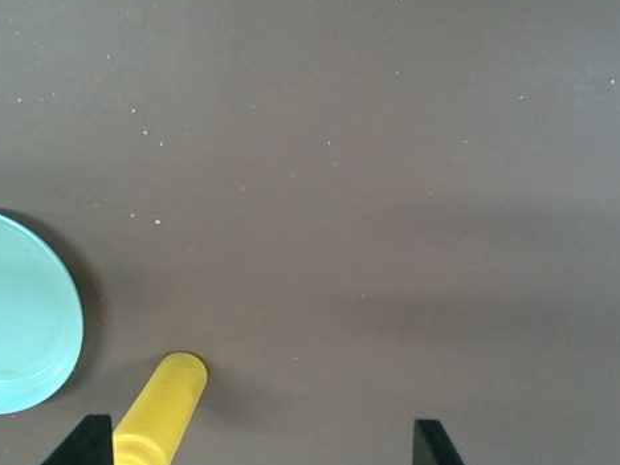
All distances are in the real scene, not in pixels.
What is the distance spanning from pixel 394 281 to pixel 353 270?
0.037 m

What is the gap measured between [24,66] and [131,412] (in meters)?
0.294

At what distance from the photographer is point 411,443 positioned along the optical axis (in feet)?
1.603

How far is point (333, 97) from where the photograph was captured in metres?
0.419

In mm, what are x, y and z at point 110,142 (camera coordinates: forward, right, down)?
(432, -169, -76)

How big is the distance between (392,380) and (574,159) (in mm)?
248

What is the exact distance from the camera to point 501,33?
40.5 cm

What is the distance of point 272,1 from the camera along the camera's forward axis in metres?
0.404

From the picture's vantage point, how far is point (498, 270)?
448mm

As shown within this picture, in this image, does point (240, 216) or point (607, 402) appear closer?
point (240, 216)

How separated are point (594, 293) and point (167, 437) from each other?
0.376m

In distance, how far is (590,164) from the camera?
426mm

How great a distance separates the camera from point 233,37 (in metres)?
0.410

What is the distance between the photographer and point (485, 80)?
41.3cm

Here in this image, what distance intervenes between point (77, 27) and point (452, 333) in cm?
41.0

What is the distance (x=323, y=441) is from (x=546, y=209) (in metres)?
0.295

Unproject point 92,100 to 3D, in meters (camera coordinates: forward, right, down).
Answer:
(0.424, -0.181, -0.110)

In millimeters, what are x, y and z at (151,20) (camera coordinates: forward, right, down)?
(409, -127, -169)

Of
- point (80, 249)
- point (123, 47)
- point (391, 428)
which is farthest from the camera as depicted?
point (391, 428)

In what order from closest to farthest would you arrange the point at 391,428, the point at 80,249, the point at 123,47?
the point at 123,47 → the point at 80,249 → the point at 391,428

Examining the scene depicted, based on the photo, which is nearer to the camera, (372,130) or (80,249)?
(372,130)

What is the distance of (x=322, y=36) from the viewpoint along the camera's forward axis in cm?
40.9
